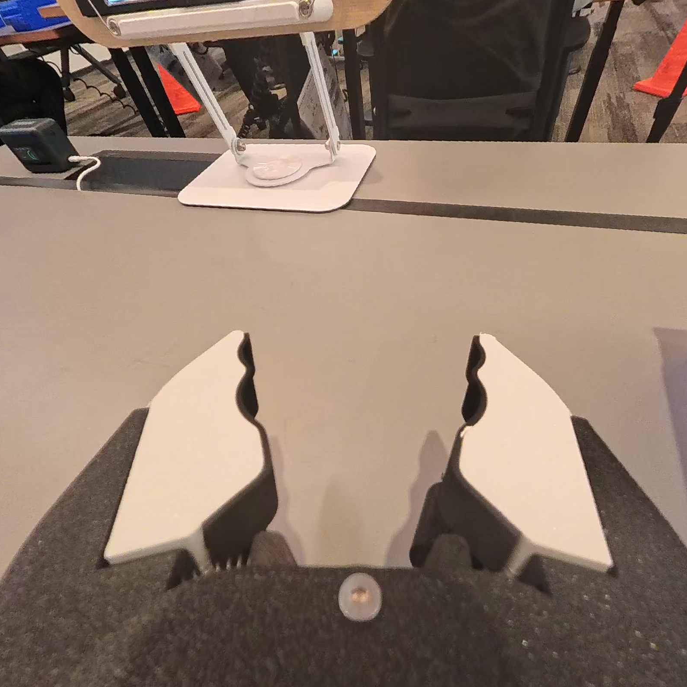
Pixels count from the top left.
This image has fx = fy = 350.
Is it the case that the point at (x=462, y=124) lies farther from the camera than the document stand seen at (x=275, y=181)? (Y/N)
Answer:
Y
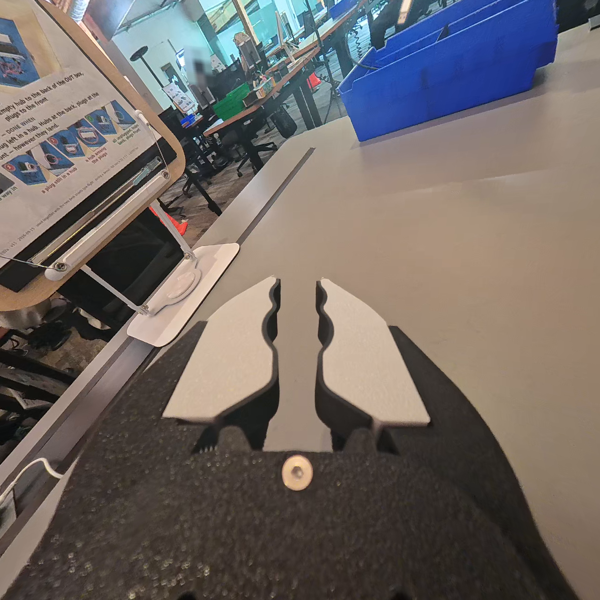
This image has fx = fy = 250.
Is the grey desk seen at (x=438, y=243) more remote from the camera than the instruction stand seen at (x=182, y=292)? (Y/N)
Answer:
N
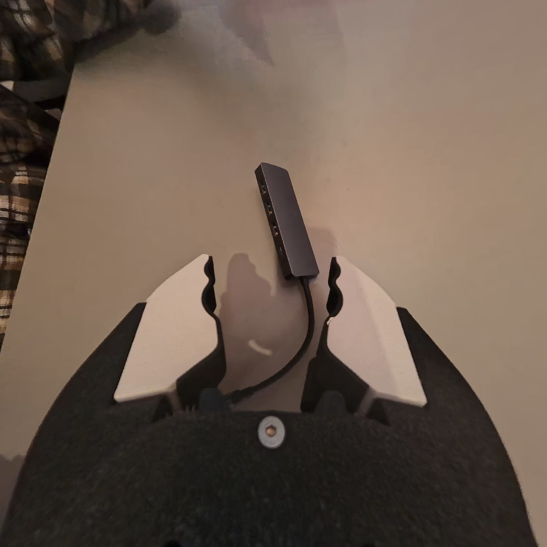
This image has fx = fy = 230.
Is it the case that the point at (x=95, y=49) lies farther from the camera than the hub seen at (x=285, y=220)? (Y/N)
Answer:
Y
